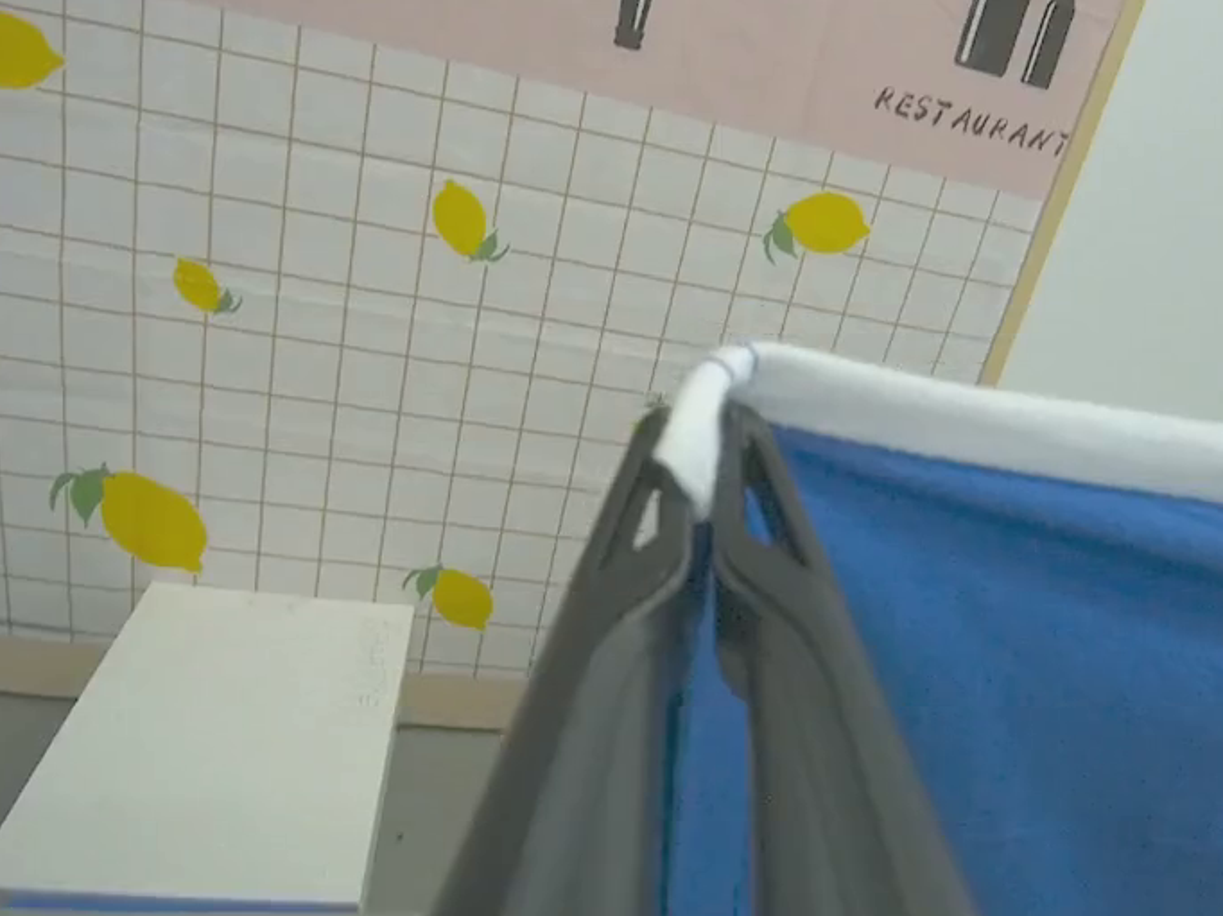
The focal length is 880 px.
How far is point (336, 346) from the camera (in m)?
0.67
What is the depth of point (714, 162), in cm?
66.7
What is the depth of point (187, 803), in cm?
55.5
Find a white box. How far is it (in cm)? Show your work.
Pixel: (217, 744)
Edge pixels: (54, 736), (386, 768)
Size in the image = sqrt((386 - 54)^2 + (768 - 736)^2) = 334 px
True size ≈ 22.1 cm
Depth = focal length * true size / size in the image = 880 * 22.1 / 334 = 58.2 cm
